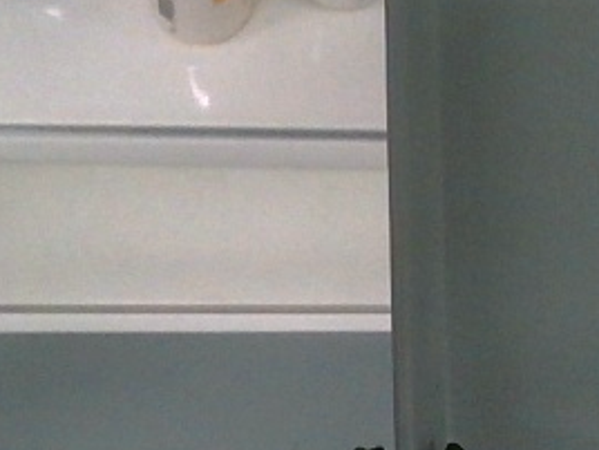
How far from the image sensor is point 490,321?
4.47 inches

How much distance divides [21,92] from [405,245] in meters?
0.52

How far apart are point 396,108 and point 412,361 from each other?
2.8 centimetres

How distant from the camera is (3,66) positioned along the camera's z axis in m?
0.59

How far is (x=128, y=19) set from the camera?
0.60 m

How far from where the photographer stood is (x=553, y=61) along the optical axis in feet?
0.39

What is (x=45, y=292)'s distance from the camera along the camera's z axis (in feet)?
2.67

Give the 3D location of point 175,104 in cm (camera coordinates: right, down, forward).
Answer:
(-7.9, -7.7, 58.6)

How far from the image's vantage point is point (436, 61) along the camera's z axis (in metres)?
0.11

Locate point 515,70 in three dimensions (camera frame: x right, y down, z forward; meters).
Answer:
(0.029, -0.020, 0.121)

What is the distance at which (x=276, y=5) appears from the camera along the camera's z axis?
605 mm

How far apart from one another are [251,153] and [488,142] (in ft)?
1.59

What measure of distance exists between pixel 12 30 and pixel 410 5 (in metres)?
0.54

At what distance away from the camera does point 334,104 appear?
1.938ft

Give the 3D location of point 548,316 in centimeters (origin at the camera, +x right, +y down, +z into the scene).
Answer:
(3.1, 1.1, 11.1)

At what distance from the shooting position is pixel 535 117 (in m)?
0.12

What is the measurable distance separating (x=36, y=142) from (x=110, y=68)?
0.07m
